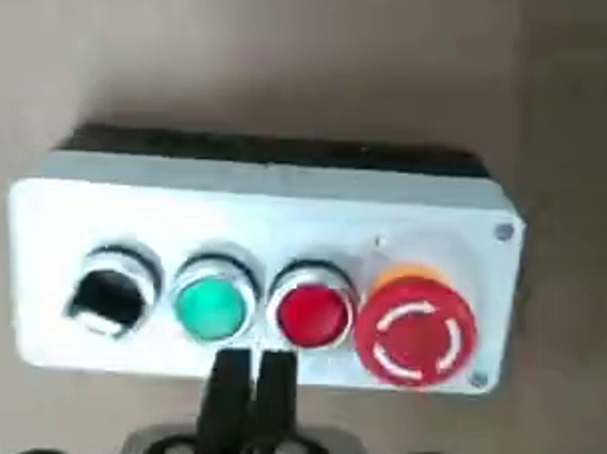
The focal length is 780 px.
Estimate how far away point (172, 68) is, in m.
0.308
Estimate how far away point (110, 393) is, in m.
0.353
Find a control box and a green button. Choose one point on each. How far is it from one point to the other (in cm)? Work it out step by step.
Control box: pixel (170, 247), depth ≈ 25.7 cm
Green button: pixel (209, 307), depth ≈ 25.2 cm
Gap across the image ≈ 2.3 cm
Depth gap = 25.7 - 25.2 = 0.5 cm
Straight-line distance = sqrt(gap across the image^2 + depth gap^2) = sqrt(2.3^2 + 0.5^2) = 2.4 cm
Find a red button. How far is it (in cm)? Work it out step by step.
Location: (311, 317)
Edges: (275, 315), (349, 315)
Size in the image = 349 - 275 = 74 px
Physical size ≈ 2.4 cm
Depth = focal length * physical size / size in the image = 780 * 2.4 / 74 = 25.3 cm
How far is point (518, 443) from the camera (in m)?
0.359
